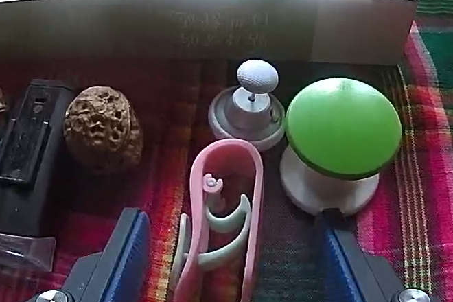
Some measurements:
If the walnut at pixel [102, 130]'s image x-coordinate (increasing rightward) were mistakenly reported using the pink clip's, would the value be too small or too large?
too large
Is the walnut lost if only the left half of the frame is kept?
no
